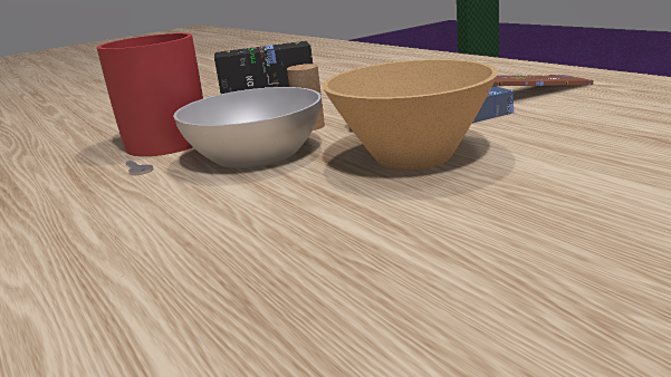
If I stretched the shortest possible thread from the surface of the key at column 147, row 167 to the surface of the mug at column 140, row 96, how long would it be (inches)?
Roughly 0.7 in
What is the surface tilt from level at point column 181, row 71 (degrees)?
Roughly 90°
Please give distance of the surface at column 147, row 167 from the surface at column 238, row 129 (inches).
Roughly 4.9 in
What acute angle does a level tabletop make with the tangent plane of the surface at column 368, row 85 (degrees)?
Roughly 62°
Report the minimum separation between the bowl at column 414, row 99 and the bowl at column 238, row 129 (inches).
Roughly 0.9 in
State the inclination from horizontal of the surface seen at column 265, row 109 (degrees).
Roughly 62°
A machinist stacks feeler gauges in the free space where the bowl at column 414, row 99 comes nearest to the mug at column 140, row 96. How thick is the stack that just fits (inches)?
Roughly 6.7 in
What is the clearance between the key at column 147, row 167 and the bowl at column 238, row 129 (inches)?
Roughly 1.8 in
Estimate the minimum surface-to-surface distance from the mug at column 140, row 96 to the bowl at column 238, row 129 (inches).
Roughly 0.5 in
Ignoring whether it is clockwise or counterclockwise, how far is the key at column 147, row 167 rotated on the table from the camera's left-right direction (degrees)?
Roughly 38°
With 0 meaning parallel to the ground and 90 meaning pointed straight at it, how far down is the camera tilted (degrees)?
Roughly 22°
